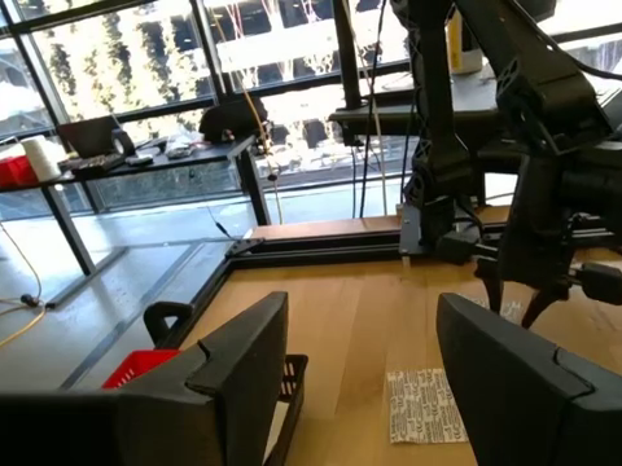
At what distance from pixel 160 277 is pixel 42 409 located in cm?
275.0

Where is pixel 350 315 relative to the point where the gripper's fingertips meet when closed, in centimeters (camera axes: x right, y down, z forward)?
(4.1, 9.3, 46.7)

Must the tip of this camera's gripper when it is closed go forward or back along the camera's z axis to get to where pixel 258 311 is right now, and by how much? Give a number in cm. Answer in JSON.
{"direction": "back", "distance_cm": 1.8}

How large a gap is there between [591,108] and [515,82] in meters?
0.072

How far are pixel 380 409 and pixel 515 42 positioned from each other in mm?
391

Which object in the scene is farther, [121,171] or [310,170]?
[310,170]

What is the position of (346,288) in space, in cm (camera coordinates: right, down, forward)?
(5.4, 8.4, 63.9)

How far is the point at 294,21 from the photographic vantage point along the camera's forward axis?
2932 millimetres

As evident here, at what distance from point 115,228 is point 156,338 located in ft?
10.492

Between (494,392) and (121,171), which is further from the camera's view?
(121,171)

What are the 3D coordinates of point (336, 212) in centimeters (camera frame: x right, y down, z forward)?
(16.9, -13.3, 279.9)

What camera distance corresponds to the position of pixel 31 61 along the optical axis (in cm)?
334.5

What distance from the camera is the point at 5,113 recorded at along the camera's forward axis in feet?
11.811

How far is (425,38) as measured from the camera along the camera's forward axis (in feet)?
1.749

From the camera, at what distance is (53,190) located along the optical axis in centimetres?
255.5

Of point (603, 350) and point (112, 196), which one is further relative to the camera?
point (112, 196)

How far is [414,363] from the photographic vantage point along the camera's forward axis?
472 millimetres

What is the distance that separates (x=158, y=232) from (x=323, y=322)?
296.5 cm

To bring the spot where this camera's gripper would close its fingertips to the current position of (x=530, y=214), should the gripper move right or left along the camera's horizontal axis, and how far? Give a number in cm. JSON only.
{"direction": "right", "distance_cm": 19.6}

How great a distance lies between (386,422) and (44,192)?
8.944ft

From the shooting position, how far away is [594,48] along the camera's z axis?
2.779 meters

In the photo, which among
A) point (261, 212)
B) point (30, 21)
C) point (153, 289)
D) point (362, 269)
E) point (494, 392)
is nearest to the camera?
point (494, 392)

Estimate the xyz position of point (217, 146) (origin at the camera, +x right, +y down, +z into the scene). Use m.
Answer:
(-0.446, -0.409, 2.010)

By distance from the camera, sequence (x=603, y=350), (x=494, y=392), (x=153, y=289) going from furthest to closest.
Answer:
(x=153, y=289) > (x=603, y=350) > (x=494, y=392)

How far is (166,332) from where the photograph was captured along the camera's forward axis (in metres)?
0.629

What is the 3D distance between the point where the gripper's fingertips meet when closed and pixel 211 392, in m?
0.057

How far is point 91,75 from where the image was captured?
338.8 cm
